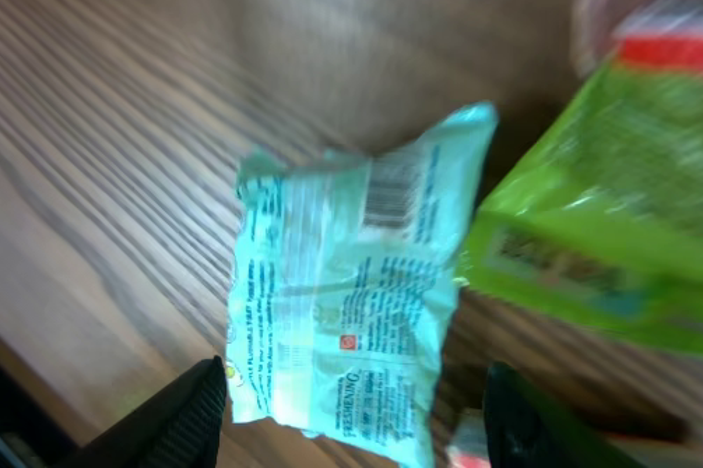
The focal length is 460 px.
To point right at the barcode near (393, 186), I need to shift 1 centimetre right and 3 centimetres up.
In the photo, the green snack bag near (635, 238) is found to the right of the gripper.
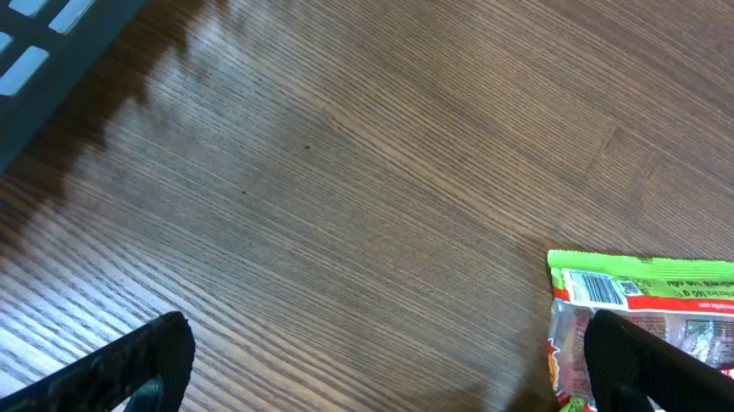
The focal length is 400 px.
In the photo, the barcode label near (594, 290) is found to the right of the gripper.
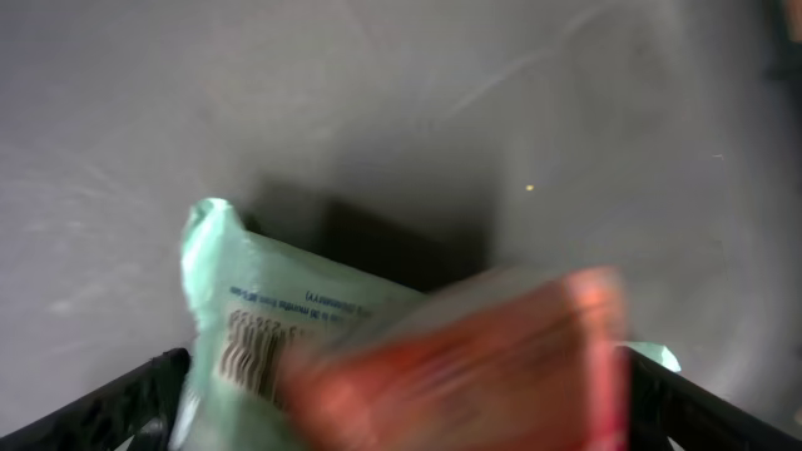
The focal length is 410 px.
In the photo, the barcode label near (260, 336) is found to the left of the gripper.
